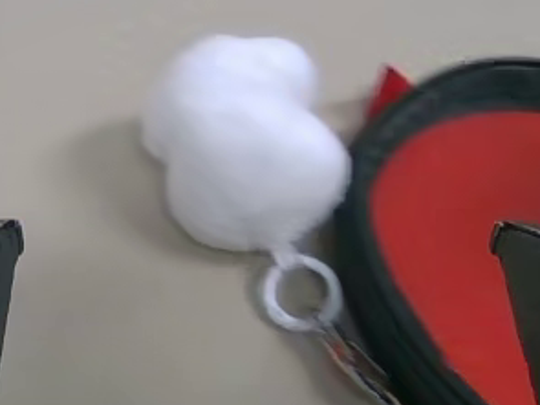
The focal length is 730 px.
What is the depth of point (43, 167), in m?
0.217
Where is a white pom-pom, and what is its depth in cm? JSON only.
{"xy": [242, 142], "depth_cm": 19.2}
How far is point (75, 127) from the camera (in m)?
0.231
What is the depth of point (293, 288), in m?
0.200
